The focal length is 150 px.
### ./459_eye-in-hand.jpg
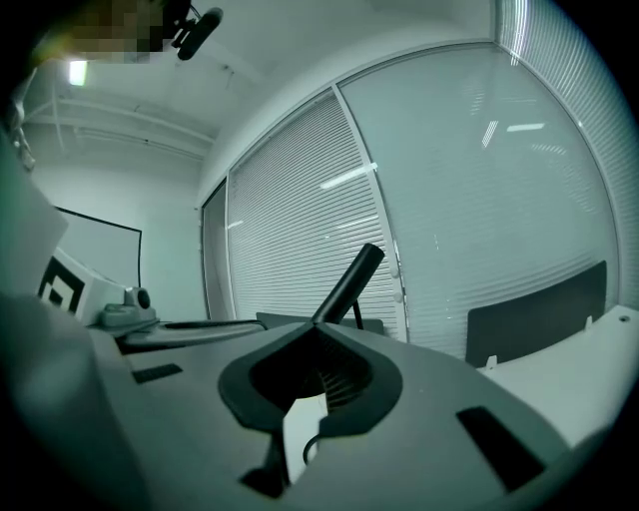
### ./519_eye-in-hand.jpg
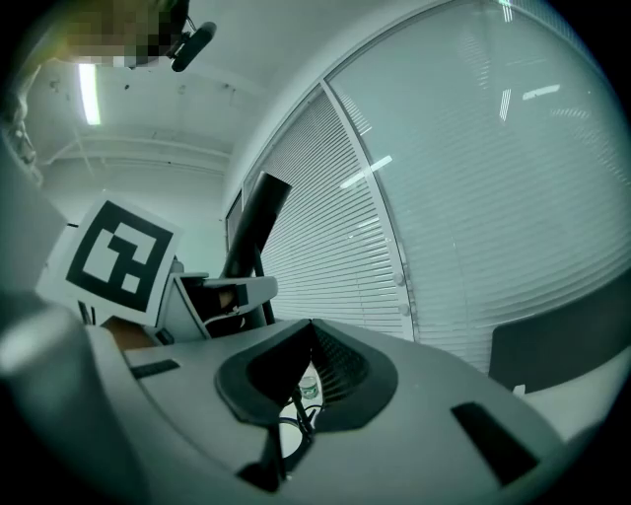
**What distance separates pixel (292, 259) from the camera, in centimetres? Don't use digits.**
eighty-three centimetres

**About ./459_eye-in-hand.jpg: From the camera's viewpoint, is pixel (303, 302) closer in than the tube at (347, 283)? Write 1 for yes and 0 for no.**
0

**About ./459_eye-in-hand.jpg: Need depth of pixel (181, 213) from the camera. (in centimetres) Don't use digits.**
one hundred sixty-one centimetres

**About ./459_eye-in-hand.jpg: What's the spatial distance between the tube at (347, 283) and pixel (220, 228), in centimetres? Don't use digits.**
one hundred seventy centimetres

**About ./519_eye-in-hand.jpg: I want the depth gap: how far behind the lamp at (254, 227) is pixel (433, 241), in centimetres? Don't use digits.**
eighteen centimetres

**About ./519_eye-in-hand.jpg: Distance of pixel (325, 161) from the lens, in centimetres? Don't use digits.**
sixty-five centimetres

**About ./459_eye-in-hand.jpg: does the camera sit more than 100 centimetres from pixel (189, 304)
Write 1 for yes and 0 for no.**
1

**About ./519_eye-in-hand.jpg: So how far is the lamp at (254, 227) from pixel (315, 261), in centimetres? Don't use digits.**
fifty-three centimetres

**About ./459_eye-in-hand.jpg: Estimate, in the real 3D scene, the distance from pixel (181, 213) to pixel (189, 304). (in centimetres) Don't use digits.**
one hundred twenty-four centimetres

